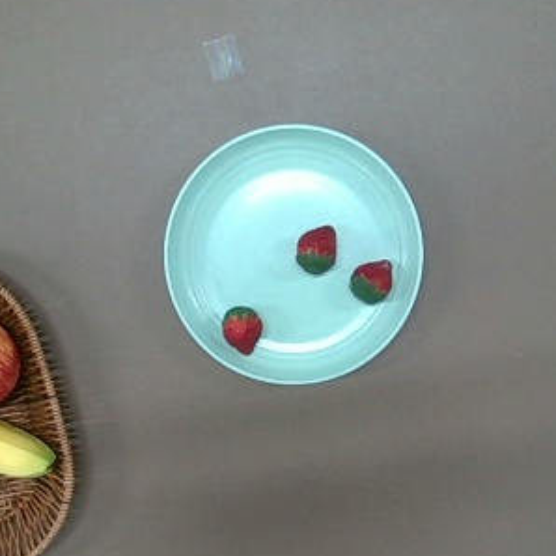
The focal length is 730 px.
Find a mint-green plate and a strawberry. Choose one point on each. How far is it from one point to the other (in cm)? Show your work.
Mint-green plate: pixel (282, 181), depth ≈ 56.2 cm
Strawberry: pixel (241, 321), depth ≈ 56.0 cm
Offset in the image plane ≈ 11.4 cm
Depth offset = 56.2 − 56.0 = 0.2 cm
Distance = √(offset in the image plane² + depth offset²) = √(11.4² + 0.2²) = 11.4 cm
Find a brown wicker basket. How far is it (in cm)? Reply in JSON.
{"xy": [13, 519], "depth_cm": 62.7}
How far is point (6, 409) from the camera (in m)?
0.60
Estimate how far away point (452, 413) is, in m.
0.60
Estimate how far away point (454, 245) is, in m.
0.57
